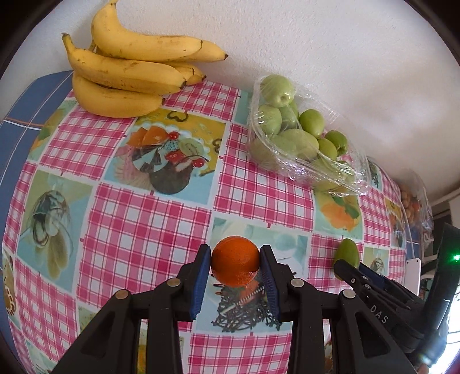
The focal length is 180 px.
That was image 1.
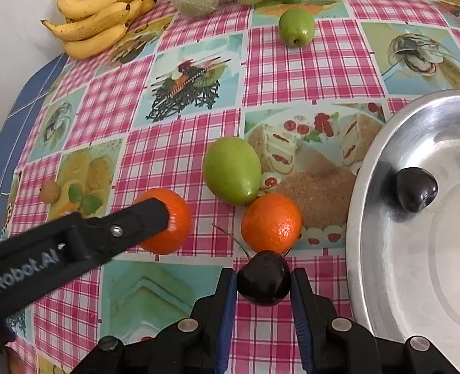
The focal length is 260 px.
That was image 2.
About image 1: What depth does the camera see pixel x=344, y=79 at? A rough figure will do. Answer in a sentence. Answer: The camera is 0.18 meters from pixel x=344, y=79.
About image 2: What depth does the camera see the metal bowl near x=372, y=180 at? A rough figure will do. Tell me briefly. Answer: Estimated at 0.13 meters.
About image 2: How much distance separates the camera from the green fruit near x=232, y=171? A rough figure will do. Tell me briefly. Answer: Estimated at 0.16 meters.
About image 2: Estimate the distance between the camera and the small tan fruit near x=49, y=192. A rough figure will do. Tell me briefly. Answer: Somewhere near 0.25 meters.
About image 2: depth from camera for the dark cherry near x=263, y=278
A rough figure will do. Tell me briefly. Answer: About 0.11 meters.
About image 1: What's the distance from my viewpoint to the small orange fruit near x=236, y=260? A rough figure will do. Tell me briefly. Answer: Close to 0.11 meters.
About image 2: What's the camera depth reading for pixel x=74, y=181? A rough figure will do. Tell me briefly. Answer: 0.27 meters.
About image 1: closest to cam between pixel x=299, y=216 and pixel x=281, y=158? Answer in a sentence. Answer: Pixel x=281, y=158 is nearer.
